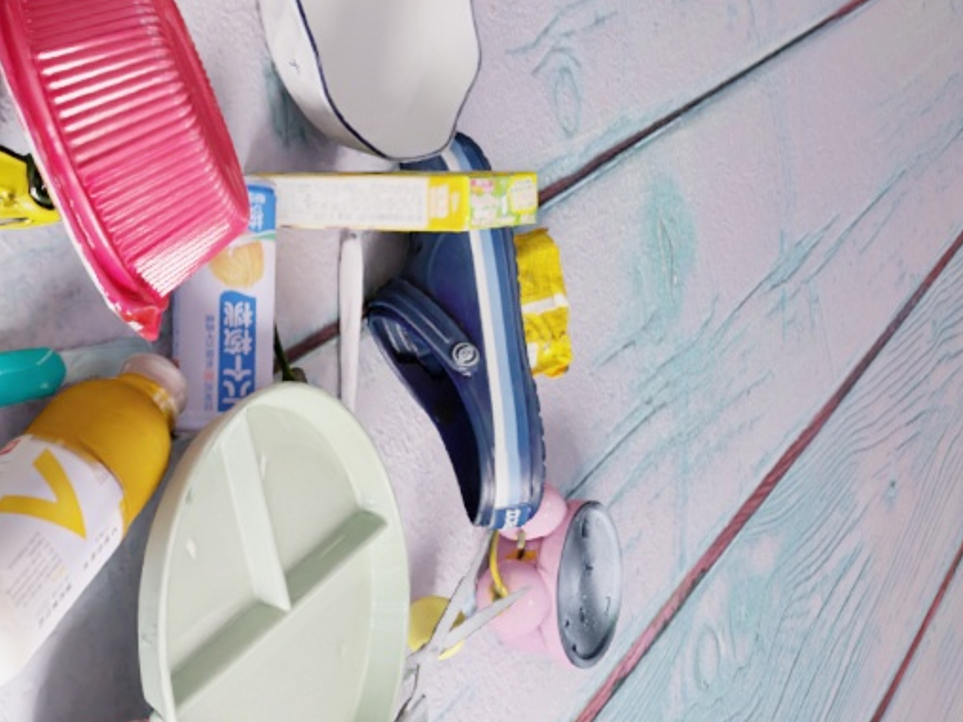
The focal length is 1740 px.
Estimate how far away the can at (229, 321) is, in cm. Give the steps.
Edge pixels: (247, 180), (246, 397)
Physical size ≈ 11.3 cm
Size in pixels = √((247 − 246)² + (397 − 180)²) = 217 px
Depth = focal length × physical size / size in pixels = 1740 × 11.3 / 217 = 90.6 cm
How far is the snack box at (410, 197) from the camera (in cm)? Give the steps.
Edge pixels: (246, 183), (537, 183)
Physical size ≈ 16.2 cm
Size in pixels = 537 − 246 = 291 px
Depth = focal length × physical size / size in pixels = 1740 × 16.2 / 291 = 96.9 cm
